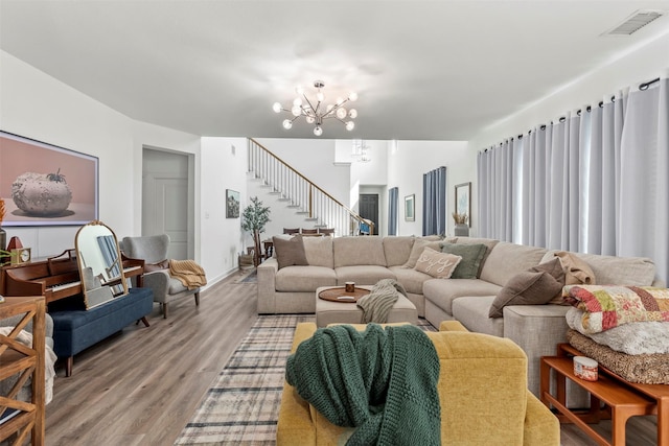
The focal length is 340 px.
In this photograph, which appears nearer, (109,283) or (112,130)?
(109,283)

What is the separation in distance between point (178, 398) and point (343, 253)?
3.00 m

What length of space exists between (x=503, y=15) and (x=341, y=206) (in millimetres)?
7199

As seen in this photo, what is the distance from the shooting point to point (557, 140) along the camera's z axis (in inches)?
138

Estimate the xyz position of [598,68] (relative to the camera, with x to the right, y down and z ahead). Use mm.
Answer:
(2306, -1352, 2961)

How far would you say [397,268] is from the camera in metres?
4.55

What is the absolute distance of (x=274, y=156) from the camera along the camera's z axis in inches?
351

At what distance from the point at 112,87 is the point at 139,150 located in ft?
4.62

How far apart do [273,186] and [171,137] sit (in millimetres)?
3919

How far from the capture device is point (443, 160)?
6.62 metres

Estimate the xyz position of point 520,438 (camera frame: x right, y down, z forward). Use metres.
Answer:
(0.53, 0.61, 0.96)

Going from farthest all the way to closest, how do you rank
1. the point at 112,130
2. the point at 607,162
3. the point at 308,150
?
the point at 308,150
the point at 112,130
the point at 607,162

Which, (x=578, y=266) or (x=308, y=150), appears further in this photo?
(x=308, y=150)

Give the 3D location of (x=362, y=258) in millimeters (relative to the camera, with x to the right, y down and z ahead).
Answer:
(400, 513, 4891)

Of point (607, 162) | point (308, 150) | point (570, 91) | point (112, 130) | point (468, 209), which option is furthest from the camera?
point (308, 150)

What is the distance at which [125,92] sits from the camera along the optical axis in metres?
3.50

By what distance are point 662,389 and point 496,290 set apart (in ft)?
5.57

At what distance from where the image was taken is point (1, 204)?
2336 mm

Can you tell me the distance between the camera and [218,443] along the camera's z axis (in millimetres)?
1769

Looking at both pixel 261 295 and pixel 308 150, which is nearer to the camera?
pixel 261 295

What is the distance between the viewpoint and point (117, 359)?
2820mm

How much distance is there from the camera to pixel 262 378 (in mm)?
2457

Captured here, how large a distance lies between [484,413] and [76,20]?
10.0ft
